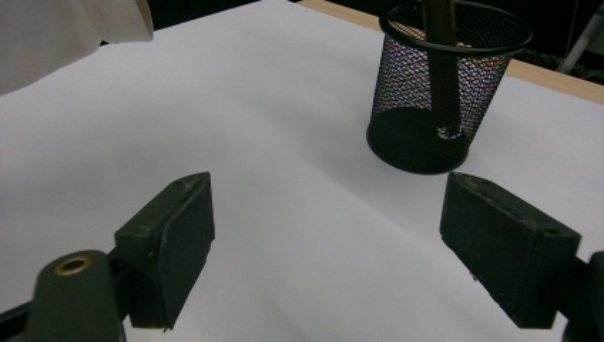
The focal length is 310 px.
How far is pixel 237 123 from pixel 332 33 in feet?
0.750

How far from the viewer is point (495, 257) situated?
0.074m

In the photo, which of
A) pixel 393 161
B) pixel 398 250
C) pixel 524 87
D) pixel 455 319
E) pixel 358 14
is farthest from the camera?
pixel 358 14

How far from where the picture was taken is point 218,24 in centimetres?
45.4

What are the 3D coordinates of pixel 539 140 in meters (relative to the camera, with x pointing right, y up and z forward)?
(0.202, 0.026, 0.260)

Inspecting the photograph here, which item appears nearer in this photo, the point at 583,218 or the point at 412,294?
the point at 412,294

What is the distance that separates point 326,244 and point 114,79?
309 millimetres

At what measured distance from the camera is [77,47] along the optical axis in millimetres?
171

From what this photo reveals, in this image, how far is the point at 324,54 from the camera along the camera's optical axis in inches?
15.00

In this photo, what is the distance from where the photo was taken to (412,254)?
18.8 centimetres

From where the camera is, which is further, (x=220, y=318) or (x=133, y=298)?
(x=220, y=318)

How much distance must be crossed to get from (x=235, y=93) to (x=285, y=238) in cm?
18.5

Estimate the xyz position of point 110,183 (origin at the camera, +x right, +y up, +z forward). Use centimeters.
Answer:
(-14.5, -1.0, 23.4)

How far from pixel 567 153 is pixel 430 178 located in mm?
122

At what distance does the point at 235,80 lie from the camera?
13.41 inches

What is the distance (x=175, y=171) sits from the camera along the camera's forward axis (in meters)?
0.242

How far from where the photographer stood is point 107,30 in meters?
0.171
